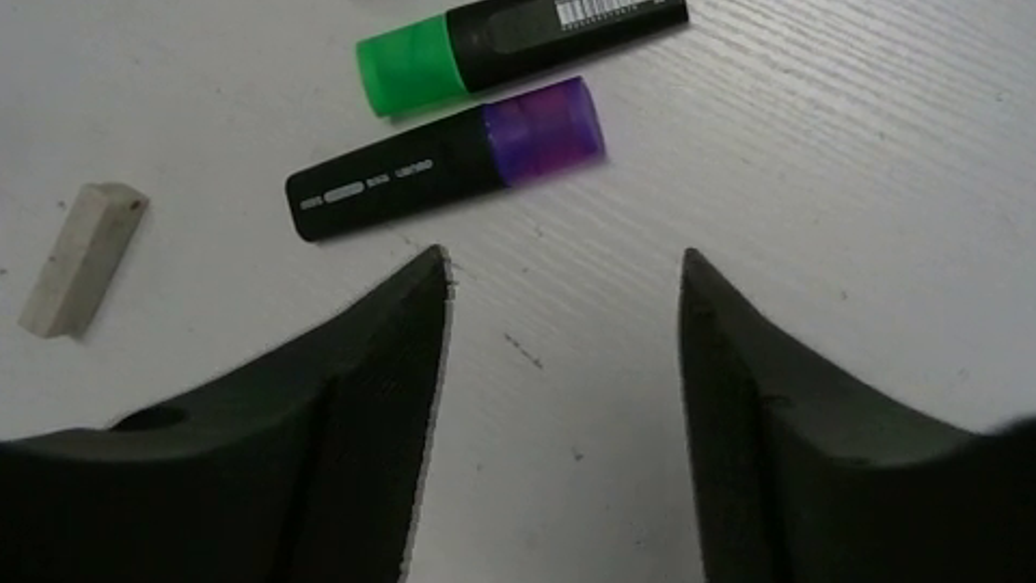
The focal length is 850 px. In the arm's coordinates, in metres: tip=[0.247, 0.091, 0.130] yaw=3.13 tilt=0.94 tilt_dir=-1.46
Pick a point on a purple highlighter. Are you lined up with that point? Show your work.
Purple highlighter: pixel (508, 143)
Going straight down, the gripper lands at: (644, 242)
Offset right in the image ~ -0.040 m
Offset up in the image ~ 0.030 m
Image right, in the arm's axes = (cos(yaw), sin(yaw)) = (cos(3.13), sin(3.13)) = (-1.000, 0.012)
Image up, in the arm's axes = (-sin(yaw), cos(yaw)) = (-0.012, -1.000)
Move = offset right * image right + offset up * image up = -0.040 * (-1.000, 0.012) + 0.030 * (-0.012, -1.000) = (0.040, -0.030) m
New position = tip + move = (0.247, 0.091) + (0.040, -0.030) = (0.287, 0.061) m
Distance to move = sqrt(0.040**2 + (-0.030)**2) = 0.050 m
Lined up (within 0.02 m)? 0.050 >= 0.02, so no
